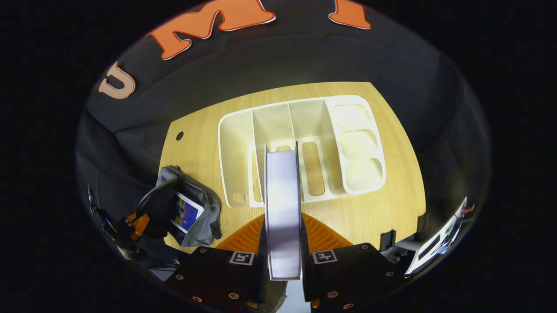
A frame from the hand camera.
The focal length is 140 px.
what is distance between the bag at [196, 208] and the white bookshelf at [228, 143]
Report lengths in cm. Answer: Best guess: 30.1 centimetres.
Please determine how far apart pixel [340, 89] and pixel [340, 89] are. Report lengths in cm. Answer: I'd say 0.2 centimetres.
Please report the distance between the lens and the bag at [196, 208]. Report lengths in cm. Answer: Estimated at 40.3 centimetres.
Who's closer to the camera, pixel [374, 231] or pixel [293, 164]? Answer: Pixel [293, 164].
